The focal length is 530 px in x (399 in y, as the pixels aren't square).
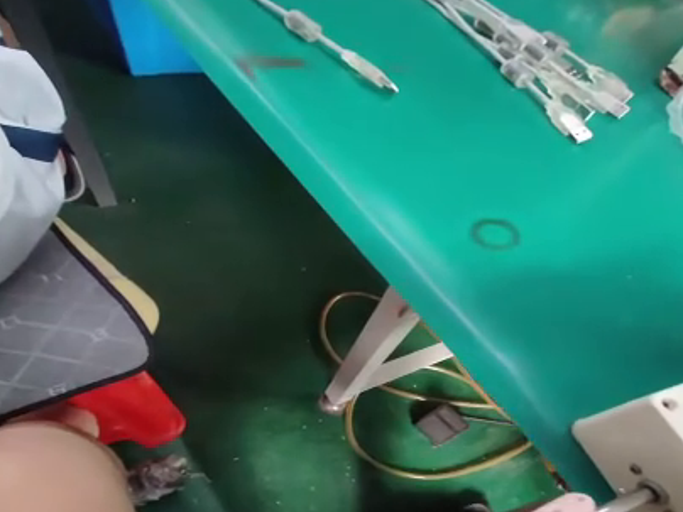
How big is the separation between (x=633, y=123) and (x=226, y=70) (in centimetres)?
31.5

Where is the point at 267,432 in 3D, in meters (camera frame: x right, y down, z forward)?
(-0.141, 0.446, 0.961)

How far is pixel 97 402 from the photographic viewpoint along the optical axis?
80.0 centimetres

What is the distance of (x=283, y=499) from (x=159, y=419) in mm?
289

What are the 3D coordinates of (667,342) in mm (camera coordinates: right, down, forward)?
(189, 65, 279)

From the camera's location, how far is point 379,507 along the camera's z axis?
0.886 metres

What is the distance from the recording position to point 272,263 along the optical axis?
1.214 m

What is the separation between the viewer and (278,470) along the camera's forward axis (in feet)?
2.942

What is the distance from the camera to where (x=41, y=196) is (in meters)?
0.506

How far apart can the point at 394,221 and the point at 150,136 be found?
3.904 feet

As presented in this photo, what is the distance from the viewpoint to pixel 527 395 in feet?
0.788

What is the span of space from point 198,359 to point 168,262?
299mm

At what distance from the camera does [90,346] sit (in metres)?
0.508

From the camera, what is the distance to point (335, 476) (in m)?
0.890

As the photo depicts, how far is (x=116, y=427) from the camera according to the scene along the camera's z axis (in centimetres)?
83.8

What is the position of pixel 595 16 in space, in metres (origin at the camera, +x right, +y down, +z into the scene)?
(0.295, -0.358, 0.660)
